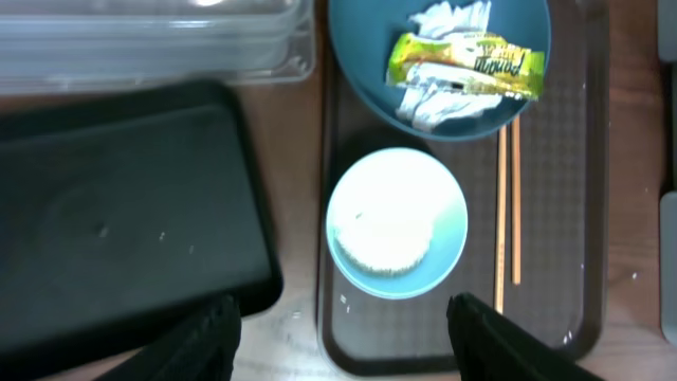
TCP delta to the yellow-green wrapper near (473, 51) (cm; positive means left and down and forward) ... [-11, -5, +25]
the black tray near (384, 337) z-depth (cm) ... 32
gripper translation to the white napkin near (431, 106) (cm; positive means left and down and forward) ... [-8, +0, +24]
